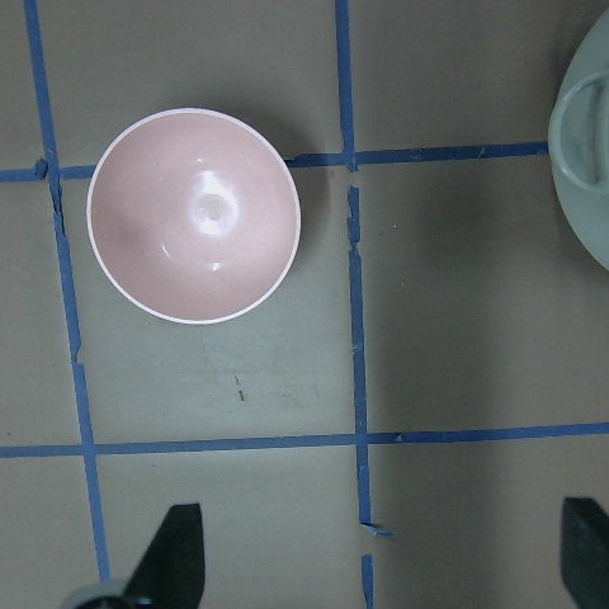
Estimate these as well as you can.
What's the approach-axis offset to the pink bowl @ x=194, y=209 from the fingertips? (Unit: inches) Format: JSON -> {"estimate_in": 12.5}
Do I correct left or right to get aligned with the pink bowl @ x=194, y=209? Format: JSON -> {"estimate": "left"}
